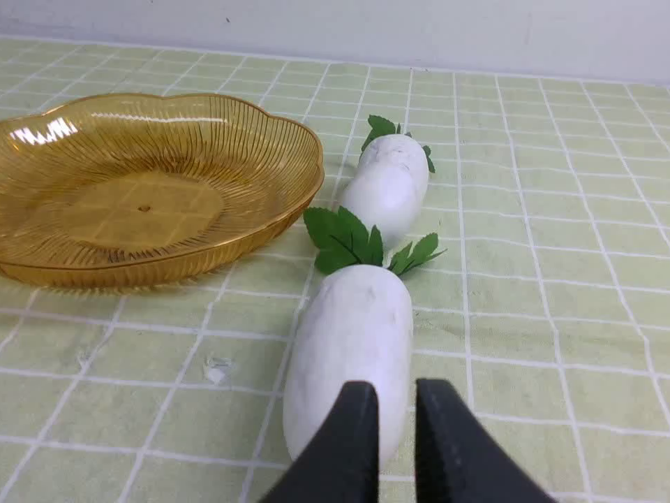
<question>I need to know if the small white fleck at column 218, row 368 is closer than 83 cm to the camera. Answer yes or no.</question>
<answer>yes</answer>
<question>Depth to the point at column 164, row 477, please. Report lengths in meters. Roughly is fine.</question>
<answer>0.28 m</answer>
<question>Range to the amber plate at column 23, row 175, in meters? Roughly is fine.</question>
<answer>0.47 m</answer>
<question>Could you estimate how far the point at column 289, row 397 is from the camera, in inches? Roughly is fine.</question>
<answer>11 in</answer>
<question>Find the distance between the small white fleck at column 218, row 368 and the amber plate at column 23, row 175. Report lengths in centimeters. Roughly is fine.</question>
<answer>24 cm</answer>
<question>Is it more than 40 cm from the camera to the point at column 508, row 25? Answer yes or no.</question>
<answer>yes</answer>
